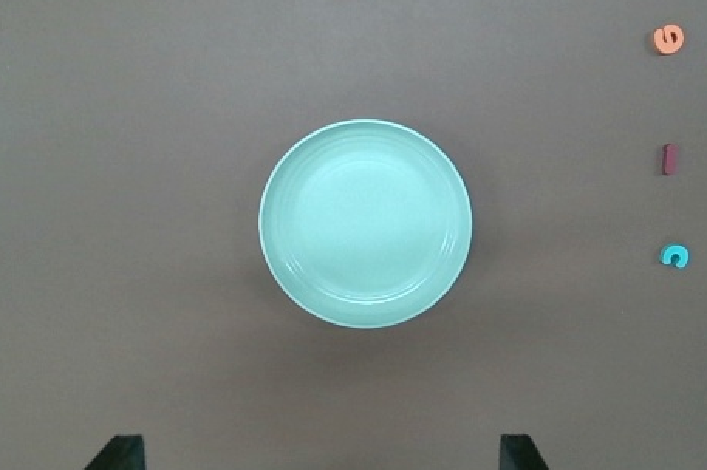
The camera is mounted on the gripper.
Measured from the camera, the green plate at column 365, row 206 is 57.2 centimeters away.
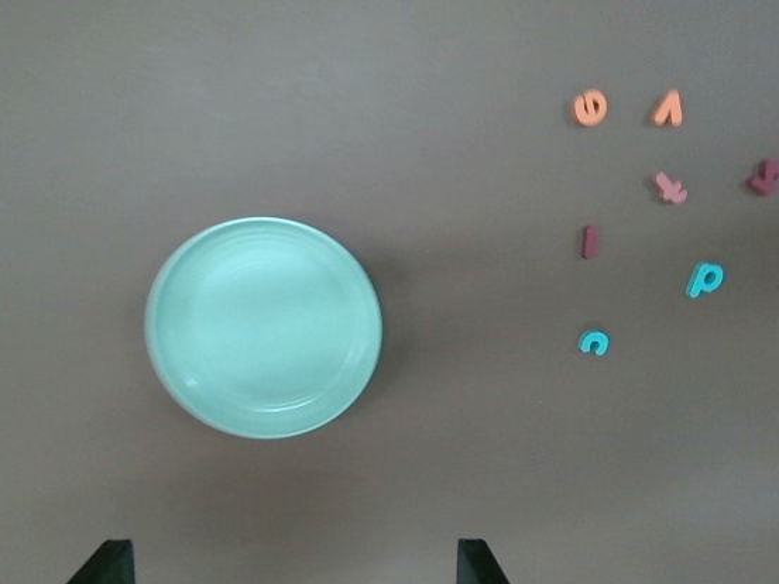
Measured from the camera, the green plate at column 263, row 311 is 48.1 centimeters away.
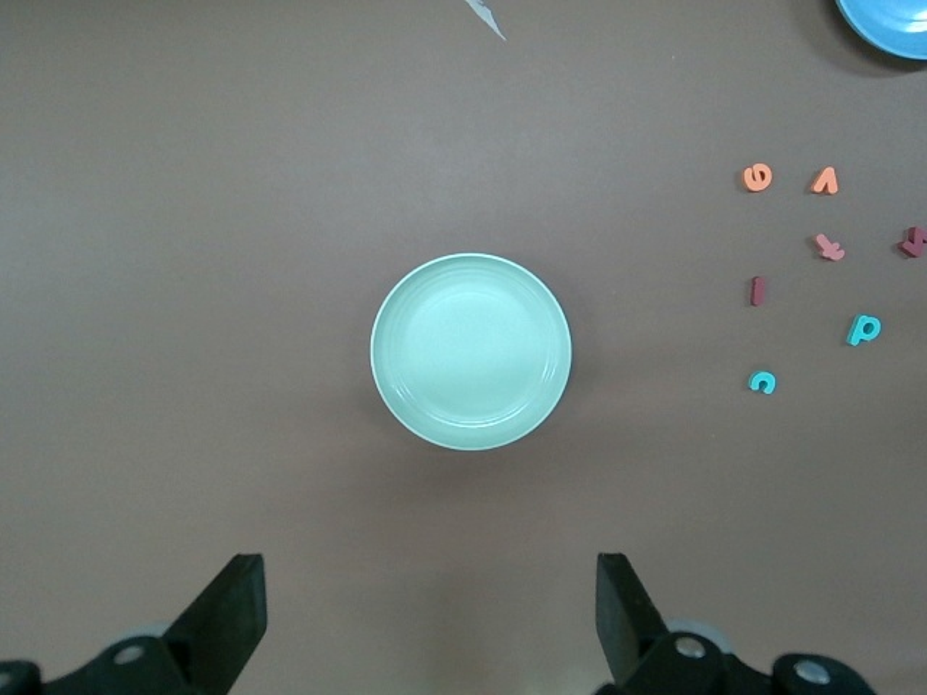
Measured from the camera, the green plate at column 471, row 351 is 57.0 centimeters away.
